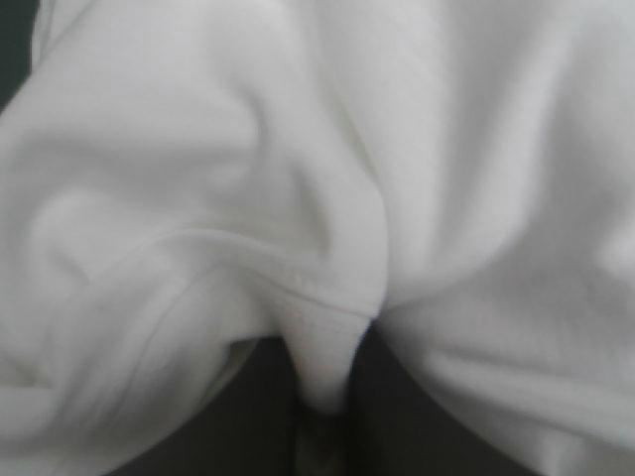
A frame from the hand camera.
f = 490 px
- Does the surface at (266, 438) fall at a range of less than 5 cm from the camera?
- No.
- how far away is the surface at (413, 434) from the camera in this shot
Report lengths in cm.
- 6.9 cm.
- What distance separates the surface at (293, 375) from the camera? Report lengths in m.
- 0.089 m.
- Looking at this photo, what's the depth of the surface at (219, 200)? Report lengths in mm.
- 110 mm.
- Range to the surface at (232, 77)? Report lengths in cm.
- 10.9 cm.
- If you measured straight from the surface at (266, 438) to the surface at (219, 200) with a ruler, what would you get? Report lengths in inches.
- 2.1 in.
